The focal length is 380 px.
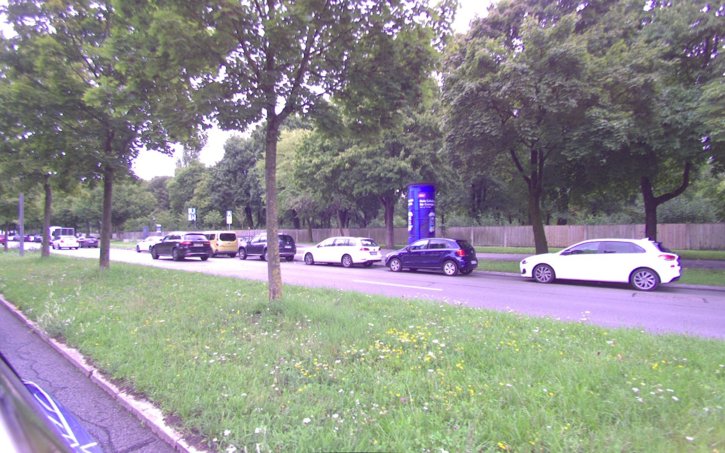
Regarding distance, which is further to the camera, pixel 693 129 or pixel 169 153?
pixel 693 129

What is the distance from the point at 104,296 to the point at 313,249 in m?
12.1

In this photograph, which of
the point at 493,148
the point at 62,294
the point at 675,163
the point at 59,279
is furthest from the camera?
the point at 675,163

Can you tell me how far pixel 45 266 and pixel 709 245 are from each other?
1465 inches

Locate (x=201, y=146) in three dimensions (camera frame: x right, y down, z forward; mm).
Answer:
(-5231, -2587, 12681)

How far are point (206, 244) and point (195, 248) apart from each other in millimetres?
607

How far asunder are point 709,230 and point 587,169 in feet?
43.1

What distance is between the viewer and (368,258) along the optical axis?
57.4ft

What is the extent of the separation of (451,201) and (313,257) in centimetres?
2359

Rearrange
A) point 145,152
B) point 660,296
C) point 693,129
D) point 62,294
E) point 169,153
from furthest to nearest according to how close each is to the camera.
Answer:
point 693,129
point 145,152
point 169,153
point 660,296
point 62,294

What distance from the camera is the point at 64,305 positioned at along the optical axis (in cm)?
635

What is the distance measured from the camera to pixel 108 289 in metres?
8.37

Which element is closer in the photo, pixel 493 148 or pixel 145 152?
pixel 145 152

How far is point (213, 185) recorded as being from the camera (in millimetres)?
63493

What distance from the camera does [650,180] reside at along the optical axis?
752 inches

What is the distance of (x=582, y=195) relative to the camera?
21081mm

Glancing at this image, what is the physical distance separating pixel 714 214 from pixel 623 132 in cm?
2205

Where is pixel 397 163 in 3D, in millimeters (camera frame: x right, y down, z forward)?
(2318, -3459, 21732)

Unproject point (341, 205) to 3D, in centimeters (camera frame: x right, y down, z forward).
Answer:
(-168, -202, 4020)

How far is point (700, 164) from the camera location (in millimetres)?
19992

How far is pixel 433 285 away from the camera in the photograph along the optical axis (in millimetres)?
11124

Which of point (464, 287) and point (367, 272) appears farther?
point (367, 272)

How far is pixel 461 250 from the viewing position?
1411cm
